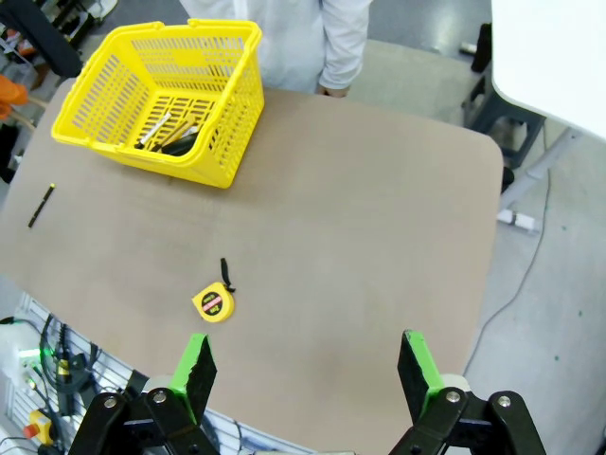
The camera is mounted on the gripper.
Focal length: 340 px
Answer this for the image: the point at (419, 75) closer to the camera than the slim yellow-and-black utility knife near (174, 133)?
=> No.
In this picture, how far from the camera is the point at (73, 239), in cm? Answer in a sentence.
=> The estimated depth of the point at (73, 239) from the camera is 64.0 centimeters.
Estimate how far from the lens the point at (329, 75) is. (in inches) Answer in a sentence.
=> Relative to the camera, the point at (329, 75) sits at a depth of 29.8 inches.
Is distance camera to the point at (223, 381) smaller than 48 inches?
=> Yes.
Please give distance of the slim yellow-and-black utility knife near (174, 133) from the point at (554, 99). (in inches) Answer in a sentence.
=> Measured point to point, the slim yellow-and-black utility knife near (174, 133) and the point at (554, 99) are 31.8 inches apart.
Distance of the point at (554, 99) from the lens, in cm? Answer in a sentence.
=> The distance from the camera to the point at (554, 99) is 55.7 centimeters.
